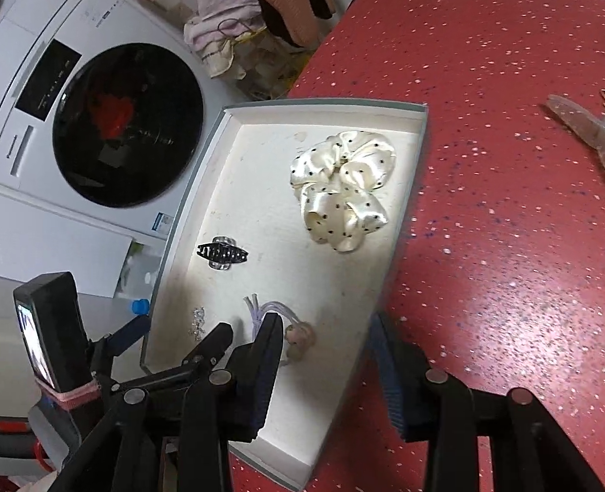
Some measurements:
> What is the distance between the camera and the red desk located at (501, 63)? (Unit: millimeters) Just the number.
180
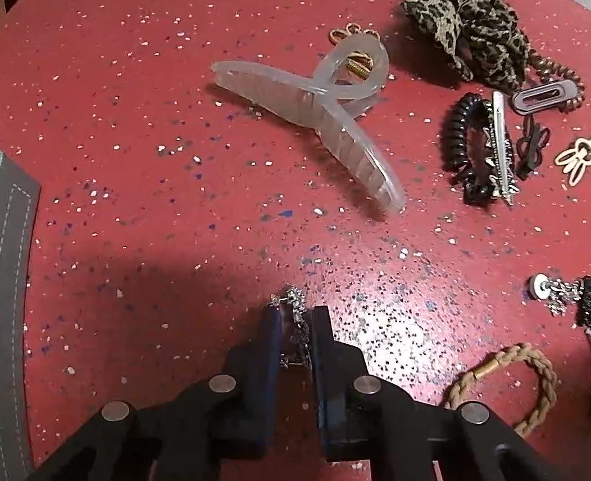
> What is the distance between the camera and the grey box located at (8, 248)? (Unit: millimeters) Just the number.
115
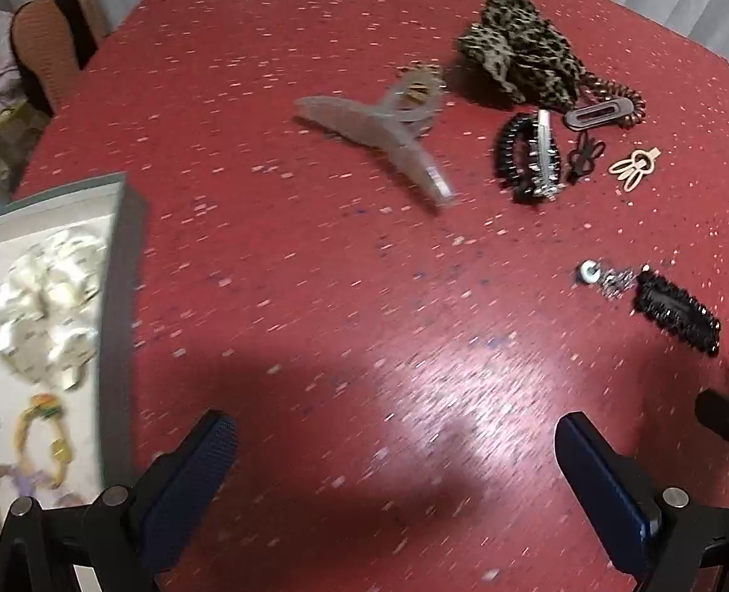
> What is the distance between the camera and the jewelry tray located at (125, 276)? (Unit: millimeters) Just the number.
175
